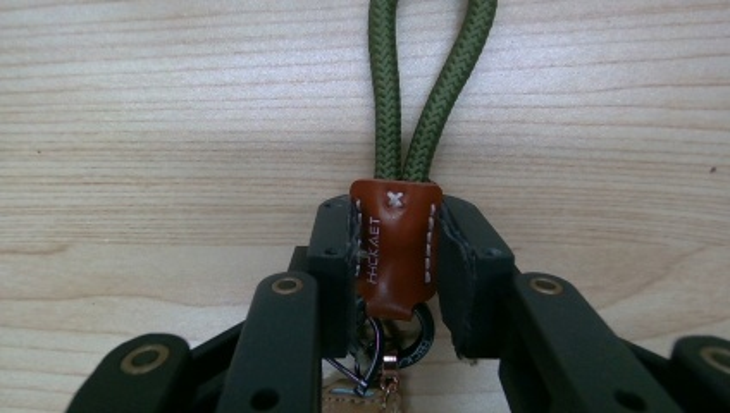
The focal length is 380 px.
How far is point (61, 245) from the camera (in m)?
0.114
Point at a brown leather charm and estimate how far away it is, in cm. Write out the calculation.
Location: (398, 203)
Edge pixels: (387, 317), (396, 181)
Apparent size = √((396 − 387)² + (317 − 181)²) = 136 px
True size ≈ 3.1 cm
Distance = focal length × true size / apparent size = 380 × 3.1 / 136 = 8.7 cm
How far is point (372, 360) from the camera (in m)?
0.091
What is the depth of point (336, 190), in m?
0.109
